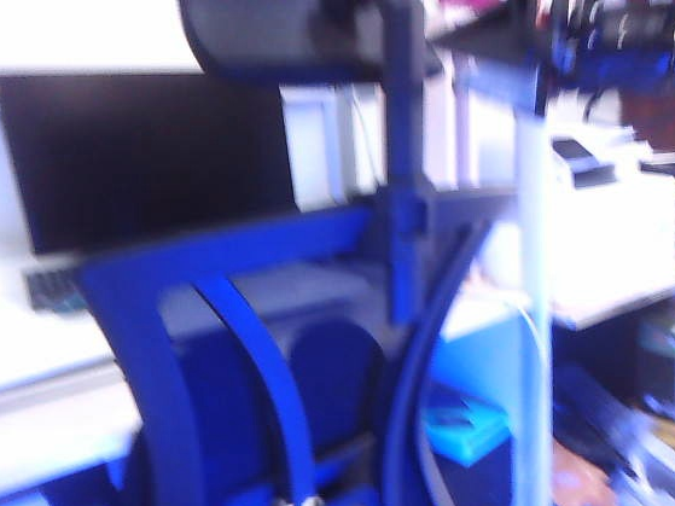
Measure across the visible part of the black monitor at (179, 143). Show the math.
Real size ≈ 56.1 cm
Endpoints: (14, 167), (284, 129)
Size in pixels = √((284 - 14)² + (167 - 129)²) = 273 px
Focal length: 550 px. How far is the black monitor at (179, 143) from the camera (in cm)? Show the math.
Distance = focal length × real size / size in pixels = 550 × 56.1 / 273 = 113.0 cm
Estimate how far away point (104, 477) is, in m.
0.710
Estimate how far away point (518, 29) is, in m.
0.357
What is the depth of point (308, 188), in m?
1.559
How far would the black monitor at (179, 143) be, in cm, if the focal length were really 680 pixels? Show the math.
Distance = focal length × real size / size in pixels = 680 × 56.1 / 273 = 139.7 cm
